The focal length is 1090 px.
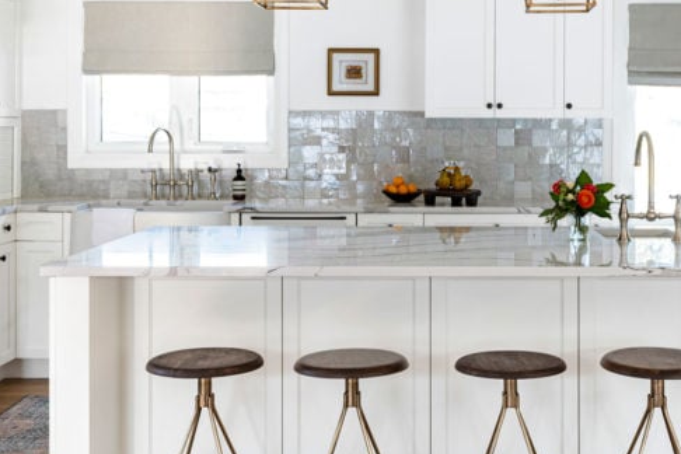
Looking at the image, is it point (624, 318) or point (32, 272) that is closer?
point (624, 318)

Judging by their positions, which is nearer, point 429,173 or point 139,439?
point 139,439

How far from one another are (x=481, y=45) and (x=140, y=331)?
3.19 meters

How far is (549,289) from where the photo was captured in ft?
12.2

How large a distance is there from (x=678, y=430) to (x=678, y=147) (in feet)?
11.1

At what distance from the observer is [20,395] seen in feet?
19.1

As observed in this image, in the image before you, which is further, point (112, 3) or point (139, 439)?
point (112, 3)

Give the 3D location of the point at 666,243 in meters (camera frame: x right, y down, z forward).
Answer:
(1.18, 0.06, 3.89)

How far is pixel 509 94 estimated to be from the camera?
246 inches

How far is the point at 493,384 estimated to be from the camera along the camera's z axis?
12.3 feet

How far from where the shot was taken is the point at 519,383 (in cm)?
372

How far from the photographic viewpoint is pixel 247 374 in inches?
149

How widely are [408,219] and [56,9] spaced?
254cm

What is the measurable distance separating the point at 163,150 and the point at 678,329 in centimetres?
389

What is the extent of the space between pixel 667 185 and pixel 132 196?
3.35m

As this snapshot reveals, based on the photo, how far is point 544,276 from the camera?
3347 millimetres

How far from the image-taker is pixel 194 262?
11.0 ft

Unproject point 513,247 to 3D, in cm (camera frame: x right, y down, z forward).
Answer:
(60, 7, 377)

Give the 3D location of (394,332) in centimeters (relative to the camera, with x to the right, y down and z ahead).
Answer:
(19, 36, 375)

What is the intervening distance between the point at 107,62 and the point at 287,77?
110cm

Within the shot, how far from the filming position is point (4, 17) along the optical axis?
6.33 metres
